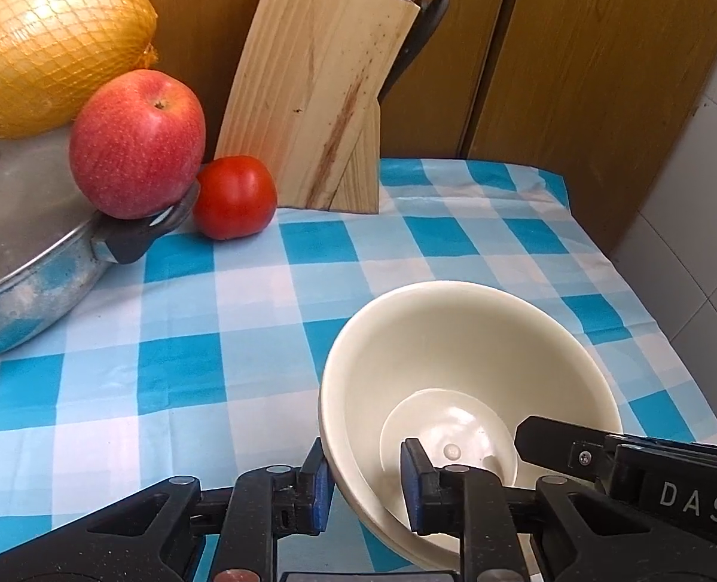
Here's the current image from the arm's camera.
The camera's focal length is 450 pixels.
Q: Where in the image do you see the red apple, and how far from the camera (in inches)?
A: (137, 145), 7.7 inches
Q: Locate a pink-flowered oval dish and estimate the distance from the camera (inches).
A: I don't see a pink-flowered oval dish.
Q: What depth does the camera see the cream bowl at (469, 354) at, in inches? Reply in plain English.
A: About 6.9 inches.
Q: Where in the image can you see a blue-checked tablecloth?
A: (146, 360)
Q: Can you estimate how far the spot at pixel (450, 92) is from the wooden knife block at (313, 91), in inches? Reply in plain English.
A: Roughly 7.4 inches.
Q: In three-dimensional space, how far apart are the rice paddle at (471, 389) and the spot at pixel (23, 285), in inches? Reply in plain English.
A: The camera can't see the rice paddle from here.
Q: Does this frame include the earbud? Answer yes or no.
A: no
